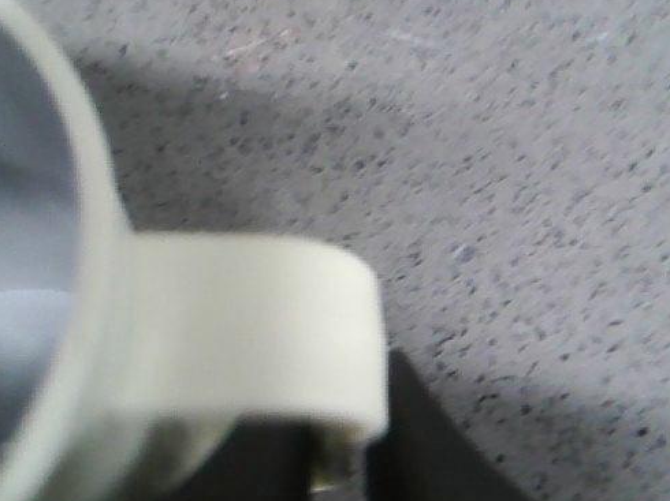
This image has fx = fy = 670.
If you stretched a string from the spot at pixel x=581, y=219 straight to the spot at pixel x=606, y=301, how long would it be? Answer: 2.2 cm
Estimate the distance from the camera to the spot at pixel x=606, y=301. Answer: 16.3 cm
Depth reading at the spot at pixel x=326, y=344? Answer: 10.1 cm
Need depth of the spot at pixel x=343, y=249 from the camera. Answer: 16.4 cm
